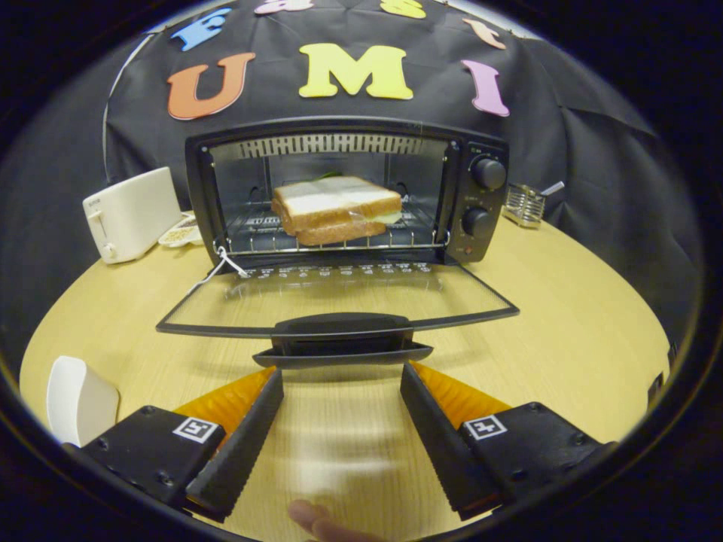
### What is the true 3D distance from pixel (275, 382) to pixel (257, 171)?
Roughly 37.8cm.

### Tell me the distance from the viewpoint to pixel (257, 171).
It's 35.9cm away.

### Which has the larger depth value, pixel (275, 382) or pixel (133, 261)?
Pixel (133, 261) is the farther one.

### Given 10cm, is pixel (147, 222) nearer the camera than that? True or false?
false

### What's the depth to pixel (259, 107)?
Looks like 54.6cm.

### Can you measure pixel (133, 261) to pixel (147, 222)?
Roughly 9.0cm in a straight line.

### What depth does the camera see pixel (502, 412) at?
About 7.2cm from the camera.

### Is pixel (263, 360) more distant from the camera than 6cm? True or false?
true

